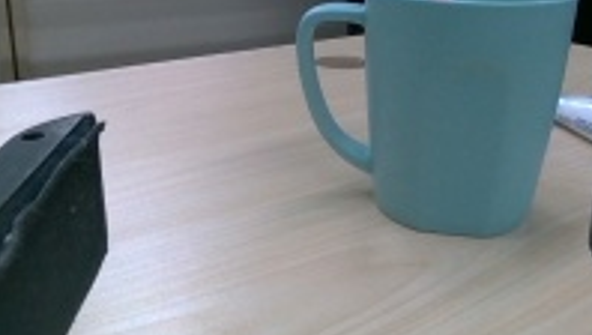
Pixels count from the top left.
- How far into the scene is the point at (x=324, y=270), counting from the camera?
Options: 25.5cm | 12.3cm
- 25.5cm
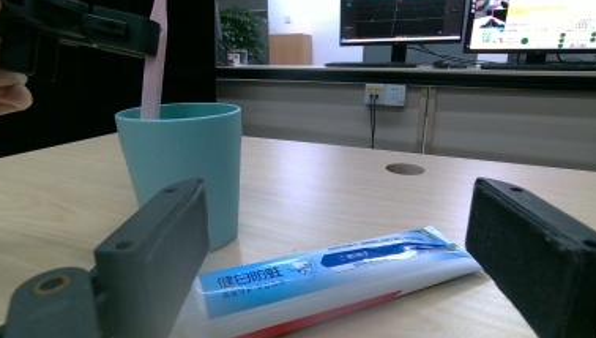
- How far into the scene is the point at (x=360, y=68), counting from the camera?
Options: 81.3cm | 133.6cm
- 133.6cm
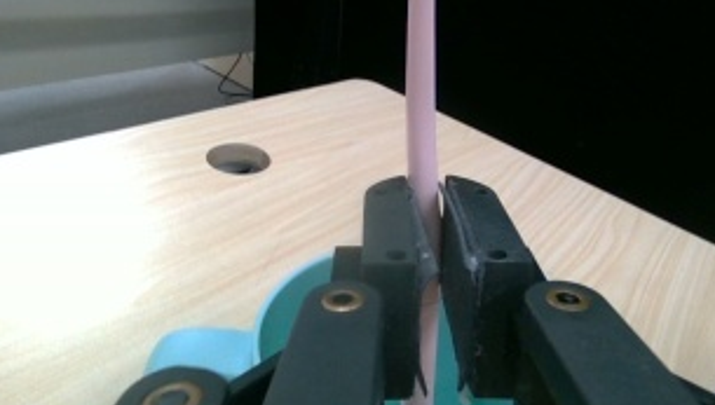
- How far into the scene is the point at (x=179, y=5), counting from the camera?
Options: 150.3cm | 247.9cm
- 150.3cm
